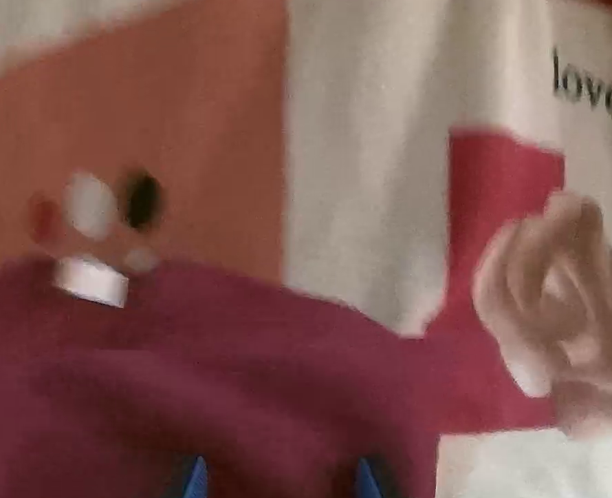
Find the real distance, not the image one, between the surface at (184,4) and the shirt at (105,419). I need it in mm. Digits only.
220
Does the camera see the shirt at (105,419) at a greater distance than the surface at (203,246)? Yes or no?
no
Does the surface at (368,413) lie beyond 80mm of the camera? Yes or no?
yes
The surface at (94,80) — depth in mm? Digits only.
225
